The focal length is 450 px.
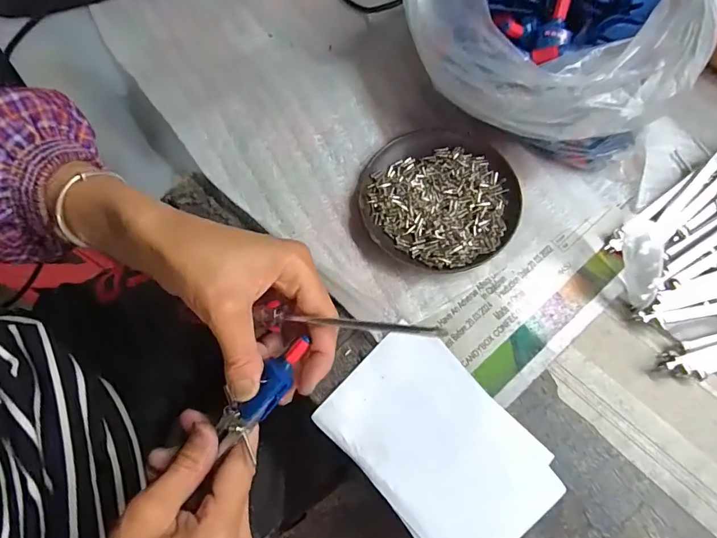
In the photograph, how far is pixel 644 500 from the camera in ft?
0.903

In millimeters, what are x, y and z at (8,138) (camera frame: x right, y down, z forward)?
(-213, -79, 270)

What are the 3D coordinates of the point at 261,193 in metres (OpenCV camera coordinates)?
(-0.075, -0.059, 0.343)

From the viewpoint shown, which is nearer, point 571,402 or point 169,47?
point 571,402

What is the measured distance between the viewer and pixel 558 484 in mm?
279

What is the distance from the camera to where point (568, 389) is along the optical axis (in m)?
0.300

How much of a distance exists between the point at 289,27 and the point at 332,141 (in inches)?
5.95

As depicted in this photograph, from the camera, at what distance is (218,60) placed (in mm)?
395

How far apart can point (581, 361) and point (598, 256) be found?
0.267 feet

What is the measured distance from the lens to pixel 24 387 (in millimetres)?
337

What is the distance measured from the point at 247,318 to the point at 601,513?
0.246 metres

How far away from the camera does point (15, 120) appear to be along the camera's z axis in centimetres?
26.9

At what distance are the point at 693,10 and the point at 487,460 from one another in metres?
0.307

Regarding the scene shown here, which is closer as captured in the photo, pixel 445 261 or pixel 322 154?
pixel 445 261

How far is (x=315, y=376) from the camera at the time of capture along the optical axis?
251mm

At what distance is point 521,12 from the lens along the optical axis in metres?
0.303

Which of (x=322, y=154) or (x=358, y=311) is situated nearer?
(x=358, y=311)

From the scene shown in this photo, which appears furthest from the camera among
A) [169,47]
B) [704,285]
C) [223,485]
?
[169,47]

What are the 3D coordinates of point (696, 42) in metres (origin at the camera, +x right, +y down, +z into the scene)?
(0.213, -0.143, 0.281)

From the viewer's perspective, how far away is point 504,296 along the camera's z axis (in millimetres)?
324

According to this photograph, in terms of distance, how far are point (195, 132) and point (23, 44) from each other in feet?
0.722

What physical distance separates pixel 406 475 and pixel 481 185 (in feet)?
0.704

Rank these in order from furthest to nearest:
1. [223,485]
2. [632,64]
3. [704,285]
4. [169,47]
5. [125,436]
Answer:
[169,47]
[125,436]
[704,285]
[632,64]
[223,485]
